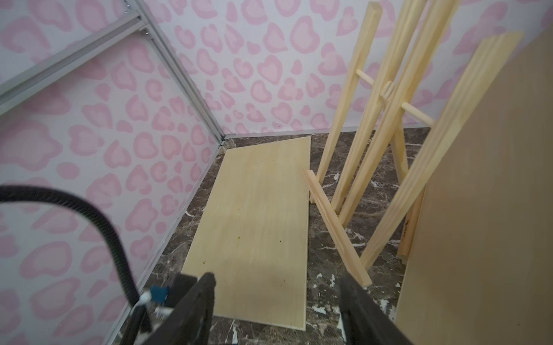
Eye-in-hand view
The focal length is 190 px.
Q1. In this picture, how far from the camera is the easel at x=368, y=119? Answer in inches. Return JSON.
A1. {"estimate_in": 9.6}

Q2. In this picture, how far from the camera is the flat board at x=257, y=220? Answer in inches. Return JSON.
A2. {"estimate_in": 18.7}

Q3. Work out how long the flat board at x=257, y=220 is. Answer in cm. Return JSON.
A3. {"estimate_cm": 45.1}

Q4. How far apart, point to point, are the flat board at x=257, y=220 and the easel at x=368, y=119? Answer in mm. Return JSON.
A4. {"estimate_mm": 331}

